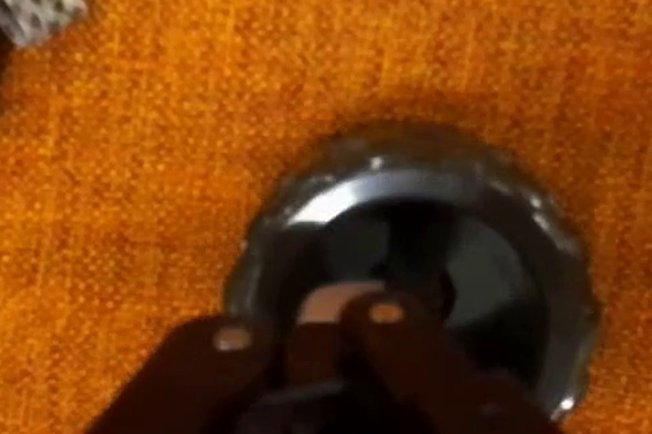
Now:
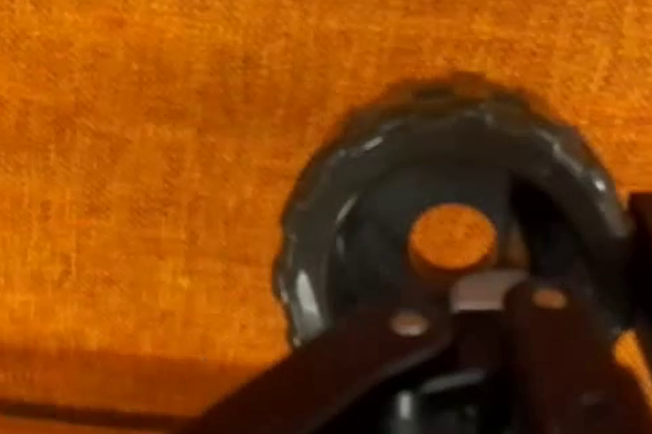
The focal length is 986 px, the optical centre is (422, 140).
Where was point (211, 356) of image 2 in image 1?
out of view
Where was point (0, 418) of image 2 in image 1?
out of view
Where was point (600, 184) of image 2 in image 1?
moved
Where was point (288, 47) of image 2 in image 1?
out of view
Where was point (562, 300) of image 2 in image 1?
on the gripper
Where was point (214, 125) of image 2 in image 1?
out of view
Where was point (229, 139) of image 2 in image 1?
out of view
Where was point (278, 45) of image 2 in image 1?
out of view
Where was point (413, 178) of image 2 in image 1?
moved
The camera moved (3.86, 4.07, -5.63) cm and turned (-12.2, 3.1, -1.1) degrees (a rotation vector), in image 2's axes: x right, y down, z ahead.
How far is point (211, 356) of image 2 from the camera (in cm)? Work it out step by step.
Same point in image 1: out of view, so can't triangulate
Depth ≈ 29.0 cm
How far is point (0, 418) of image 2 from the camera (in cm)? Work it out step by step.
Same point in image 1: out of view, so can't triangulate
Depth ≈ 29.6 cm
